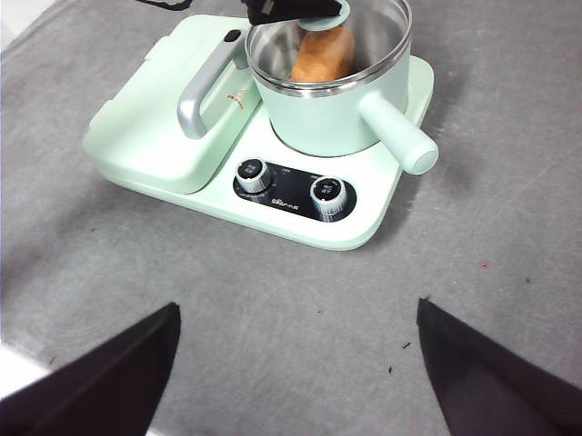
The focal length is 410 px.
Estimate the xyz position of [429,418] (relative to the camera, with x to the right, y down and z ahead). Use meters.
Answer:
(0.106, 0.162, 0.331)

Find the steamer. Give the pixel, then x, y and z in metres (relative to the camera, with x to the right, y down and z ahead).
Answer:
(332, 113), at (0.030, -0.093, 0.366)

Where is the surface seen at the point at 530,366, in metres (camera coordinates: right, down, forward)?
(0.047, 0.030, 0.084)

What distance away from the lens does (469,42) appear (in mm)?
539

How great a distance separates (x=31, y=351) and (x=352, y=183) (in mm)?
385

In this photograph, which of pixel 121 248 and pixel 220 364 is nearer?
pixel 220 364

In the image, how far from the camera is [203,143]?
1.399ft

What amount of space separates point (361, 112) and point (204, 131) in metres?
0.166

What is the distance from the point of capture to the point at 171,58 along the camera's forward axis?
512mm

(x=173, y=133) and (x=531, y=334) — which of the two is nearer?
(x=531, y=334)

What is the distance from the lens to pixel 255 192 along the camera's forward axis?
0.414 metres

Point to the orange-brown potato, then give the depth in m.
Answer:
[323,54], 0.382 m

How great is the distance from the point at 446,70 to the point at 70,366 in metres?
0.541

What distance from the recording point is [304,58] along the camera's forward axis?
0.387 meters

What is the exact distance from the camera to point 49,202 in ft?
1.821

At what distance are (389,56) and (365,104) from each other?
0.042m

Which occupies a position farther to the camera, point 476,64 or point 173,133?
point 476,64

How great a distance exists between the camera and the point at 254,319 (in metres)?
0.407

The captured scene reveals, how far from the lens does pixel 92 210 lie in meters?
0.531
